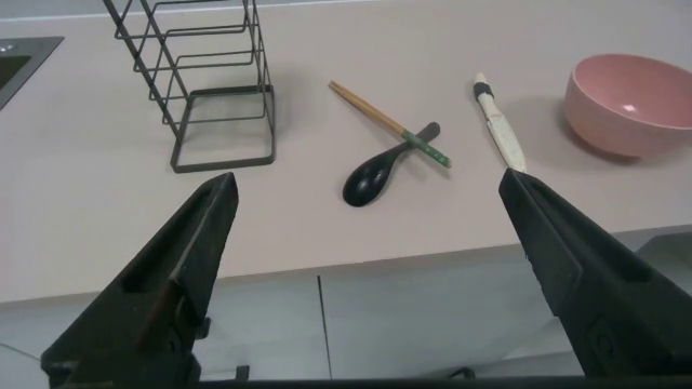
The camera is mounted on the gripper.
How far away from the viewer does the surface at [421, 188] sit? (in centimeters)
38.2

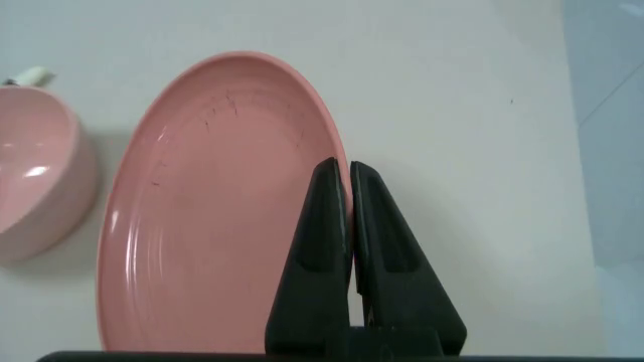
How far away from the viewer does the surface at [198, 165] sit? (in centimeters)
18.7

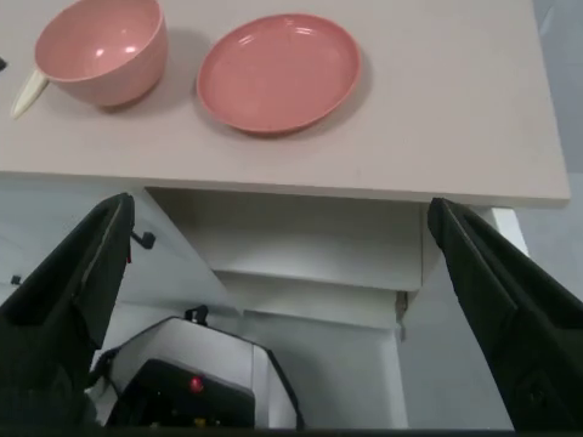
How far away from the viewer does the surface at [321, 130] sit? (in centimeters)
40.8

